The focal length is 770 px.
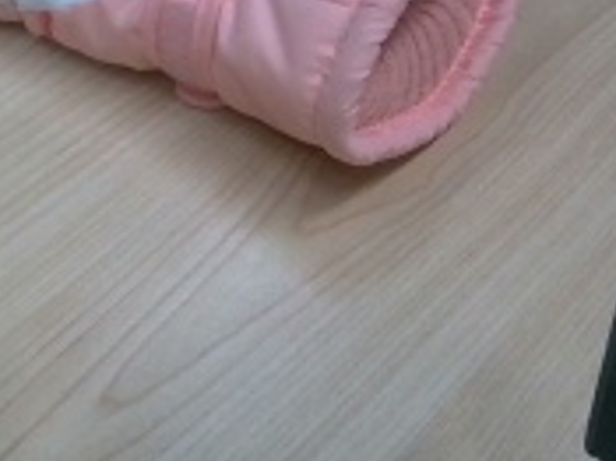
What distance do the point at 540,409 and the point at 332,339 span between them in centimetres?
4.0

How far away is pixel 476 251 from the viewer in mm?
176

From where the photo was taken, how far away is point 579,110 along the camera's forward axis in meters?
0.211

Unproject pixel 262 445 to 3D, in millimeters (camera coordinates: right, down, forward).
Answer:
(-9, 40, 140)

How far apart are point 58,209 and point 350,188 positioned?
70mm

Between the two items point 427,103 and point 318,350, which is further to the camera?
point 427,103

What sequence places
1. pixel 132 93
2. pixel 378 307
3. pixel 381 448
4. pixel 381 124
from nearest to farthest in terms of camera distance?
pixel 381 448 → pixel 378 307 → pixel 381 124 → pixel 132 93

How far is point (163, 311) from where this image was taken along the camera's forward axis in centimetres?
15.9

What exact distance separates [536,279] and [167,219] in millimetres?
81

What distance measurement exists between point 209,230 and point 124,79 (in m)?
0.063

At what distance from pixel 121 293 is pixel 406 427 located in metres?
0.064

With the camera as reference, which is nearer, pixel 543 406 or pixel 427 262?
pixel 543 406

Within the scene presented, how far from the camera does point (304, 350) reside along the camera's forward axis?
0.155 metres

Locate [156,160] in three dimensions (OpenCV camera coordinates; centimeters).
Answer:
(-3.8, -1.8, 19.0)

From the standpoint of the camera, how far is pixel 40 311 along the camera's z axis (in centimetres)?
15.6

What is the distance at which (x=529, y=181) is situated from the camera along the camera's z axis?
192mm

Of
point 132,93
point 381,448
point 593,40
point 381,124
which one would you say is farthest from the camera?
point 593,40

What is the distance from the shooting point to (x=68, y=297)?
0.523 ft

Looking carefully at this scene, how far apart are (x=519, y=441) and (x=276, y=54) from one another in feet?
0.303

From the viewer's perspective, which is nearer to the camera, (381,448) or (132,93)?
(381,448)

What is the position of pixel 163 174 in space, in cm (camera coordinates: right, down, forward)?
(-3.6, -1.4, 18.7)

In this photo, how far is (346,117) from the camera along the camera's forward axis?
16.7 centimetres

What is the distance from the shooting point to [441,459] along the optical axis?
0.142m
